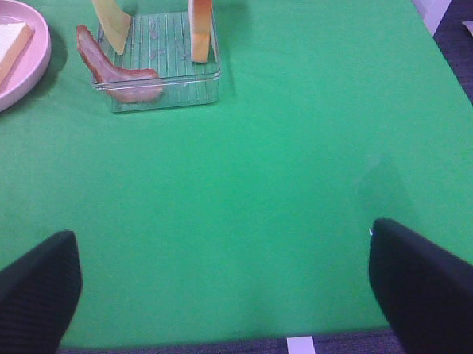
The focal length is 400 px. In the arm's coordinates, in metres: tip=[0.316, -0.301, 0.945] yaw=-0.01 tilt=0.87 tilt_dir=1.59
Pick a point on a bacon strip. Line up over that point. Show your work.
Bacon strip: pixel (104, 71)
Spot straight below the gripper: (222, 322)
Offset right in the picture ≈ -0.119 m
Offset up in the picture ≈ 0.242 m
Picture right, in the arm's axes = (cos(yaw), sin(yaw)) = (cos(-0.01), sin(-0.01)) = (1.000, -0.010)
Picture up, in the arm's axes = (-sin(yaw), cos(yaw)) = (0.010, 1.000)
Move = offset right × picture right + offset up × picture up = -0.119 × (1.000, -0.010) + 0.242 × (0.010, 1.000) = (-0.117, 0.243) m
Target = tip + move = (0.316, -0.301) + (-0.117, 0.243) = (0.199, -0.058) m
Distance to move = √((-0.117)² + 0.243²) = 0.270 m
Lined up before the move (within 0.02 m)? 0.270 ≥ 0.02, so no
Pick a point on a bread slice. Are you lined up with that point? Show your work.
Bread slice: pixel (198, 51)
Spot straight below the gripper: (222, 322)
Offset right in the picture ≈ -0.024 m
Offset up in the picture ≈ 0.292 m
Picture right, in the arm's axes = (cos(yaw), sin(yaw)) = (cos(-0.01), sin(-0.01)) = (1.000, -0.010)
Picture up, in the arm's axes = (-sin(yaw), cos(yaw)) = (0.010, 1.000)
Move = offset right × picture right + offset up × picture up = -0.024 × (1.000, -0.010) + 0.292 × (0.010, 1.000) = (-0.021, 0.292) m
Target = tip + move = (0.316, -0.301) + (-0.021, 0.292) = (0.295, -0.009) m
Distance to move = √((-0.021)² + 0.292²) = 0.293 m
Lined up (within 0.02 m)? 0.293 ≥ 0.02, so no
